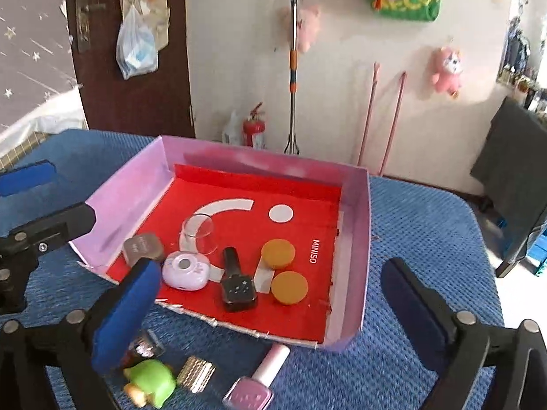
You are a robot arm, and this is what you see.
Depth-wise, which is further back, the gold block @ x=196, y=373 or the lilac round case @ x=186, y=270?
The lilac round case
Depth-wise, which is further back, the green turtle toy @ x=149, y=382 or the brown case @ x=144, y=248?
The brown case
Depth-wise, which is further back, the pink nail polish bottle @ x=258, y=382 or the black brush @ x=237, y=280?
The black brush
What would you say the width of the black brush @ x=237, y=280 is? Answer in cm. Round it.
3 centimeters
